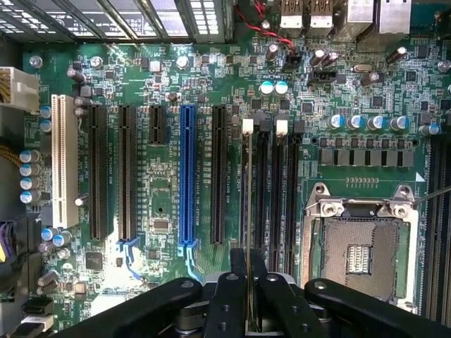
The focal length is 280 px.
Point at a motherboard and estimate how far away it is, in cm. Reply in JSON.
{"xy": [185, 154], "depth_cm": 17.8}
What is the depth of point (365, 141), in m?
0.18
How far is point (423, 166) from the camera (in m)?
0.18
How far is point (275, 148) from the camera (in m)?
0.18
